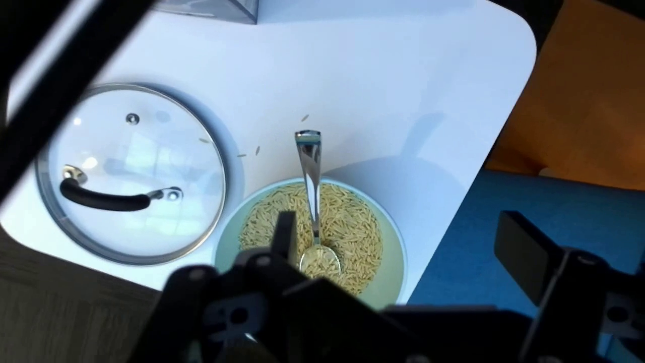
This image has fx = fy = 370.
Find the depth of pixel (344, 90).
0.321 m.
In the actual world, pixel (469, 185) is how far from pixel (187, 134)?
0.261 m.
How far off is pixel (507, 144) from whoever took this picture?
1.023 m.
Next: pixel (487, 284) or pixel (545, 169), which is closer to the camera?
Pixel (487, 284).
Quick one: depth of pixel (187, 134)?
0.327 m.
Which is at less depth: pixel (527, 156) or pixel (469, 185)?
Pixel (469, 185).
Find the distance between pixel (344, 90) and pixel (507, 144).
0.854 m.
